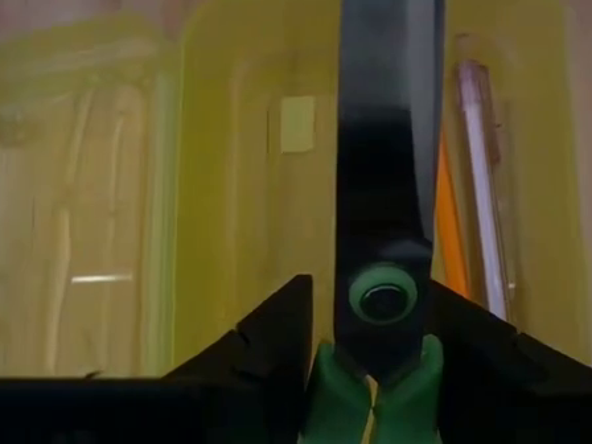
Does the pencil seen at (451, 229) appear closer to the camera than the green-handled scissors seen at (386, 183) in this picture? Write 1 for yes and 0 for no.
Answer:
0
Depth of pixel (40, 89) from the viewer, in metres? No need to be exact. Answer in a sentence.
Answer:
Seen from the camera, pixel (40, 89) lies at a depth of 0.21 m.
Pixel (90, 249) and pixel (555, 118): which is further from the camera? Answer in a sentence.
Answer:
Measured from the camera, the farther of pixel (90, 249) and pixel (555, 118) is pixel (90, 249).
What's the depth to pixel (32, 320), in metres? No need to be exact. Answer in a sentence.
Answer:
Pixel (32, 320) appears at a camera distance of 0.20 m.
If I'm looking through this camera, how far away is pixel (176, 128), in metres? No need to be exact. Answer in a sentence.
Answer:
The scene depth at pixel (176, 128) is 0.19 m.
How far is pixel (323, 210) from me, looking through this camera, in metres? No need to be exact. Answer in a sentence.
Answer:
The camera sees pixel (323, 210) at a depth of 0.18 m.
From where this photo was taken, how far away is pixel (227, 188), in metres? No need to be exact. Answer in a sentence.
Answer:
From the viewpoint of this photo, pixel (227, 188) is 0.20 m away.
